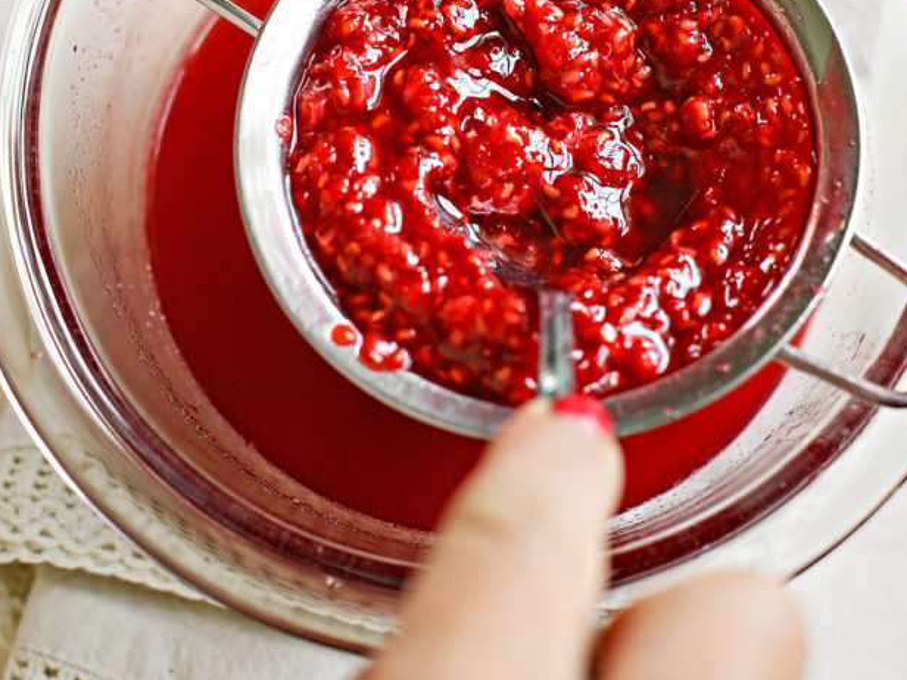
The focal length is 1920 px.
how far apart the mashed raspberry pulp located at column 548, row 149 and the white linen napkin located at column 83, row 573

14.0 centimeters.

